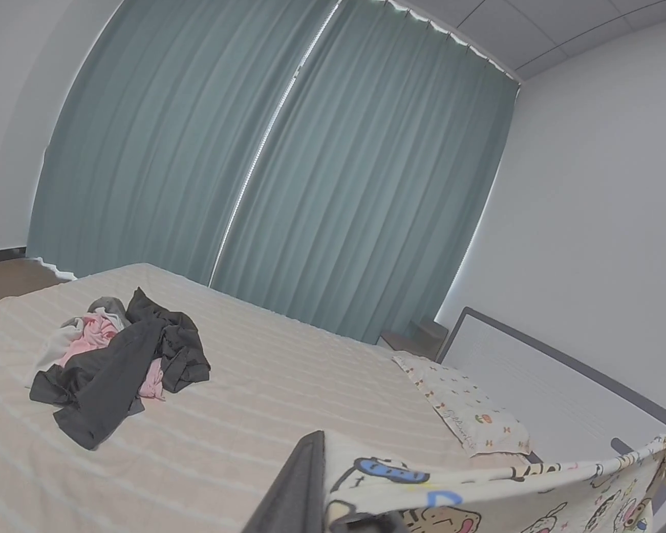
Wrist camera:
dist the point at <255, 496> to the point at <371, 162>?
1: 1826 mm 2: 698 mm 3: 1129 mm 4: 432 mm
1
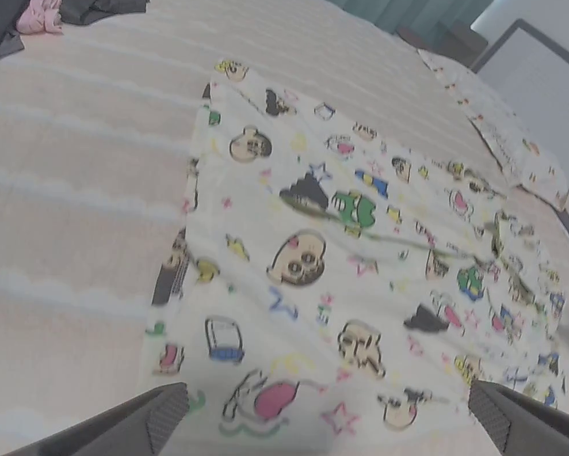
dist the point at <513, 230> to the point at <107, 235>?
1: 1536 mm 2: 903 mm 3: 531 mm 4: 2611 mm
3
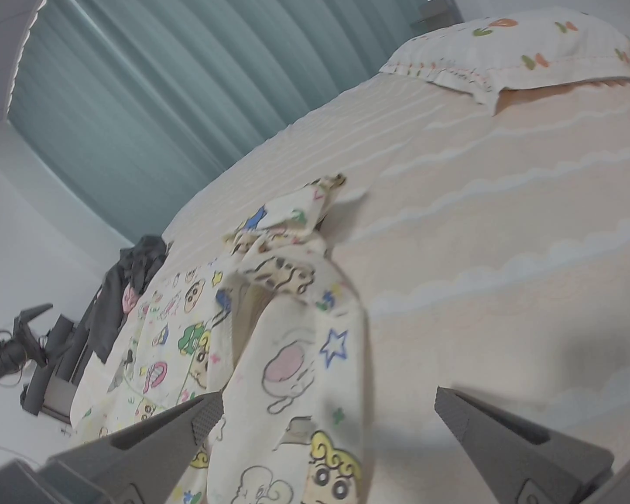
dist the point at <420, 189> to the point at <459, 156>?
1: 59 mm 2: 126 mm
1
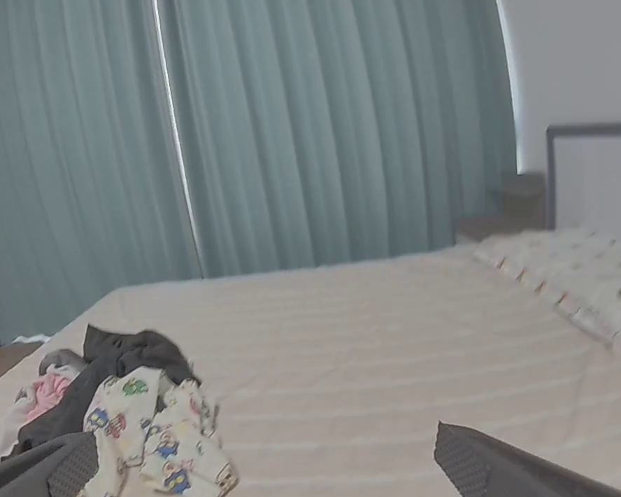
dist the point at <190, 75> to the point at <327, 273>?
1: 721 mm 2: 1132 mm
2
